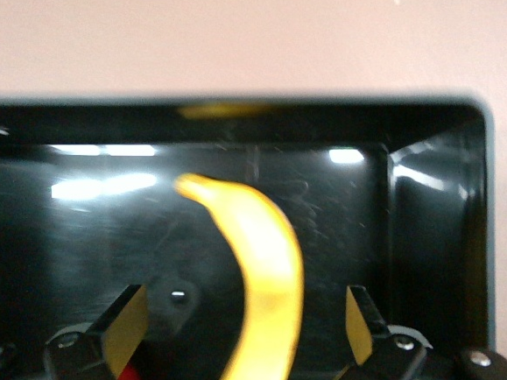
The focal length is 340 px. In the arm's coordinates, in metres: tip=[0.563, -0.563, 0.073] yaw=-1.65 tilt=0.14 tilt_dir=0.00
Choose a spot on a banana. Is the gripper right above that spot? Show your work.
Banana: pixel (260, 235)
Spot straight below the gripper: (251, 284)
Offset right in the image ≈ 0.006 m
Offset up in the image ≈ 0.029 m
Image right, in the arm's axes = (cos(yaw), sin(yaw)) = (cos(-1.65), sin(-1.65)) = (-0.079, -0.997)
Image up, in the arm's axes = (-sin(yaw), cos(yaw)) = (0.997, -0.079)
Move = offset right * image right + offset up * image up = 0.006 * (-0.079, -0.997) + 0.029 * (0.997, -0.079) = (0.028, -0.008) m
Goal = tip + move = (0.563, -0.563) + (0.028, -0.008) = (0.591, -0.571) m
Length of the move = sqrt(0.028^2 + (-0.008)^2) = 0.029 m
Lined up (within 0.02 m)? 0.029 >= 0.02, so no
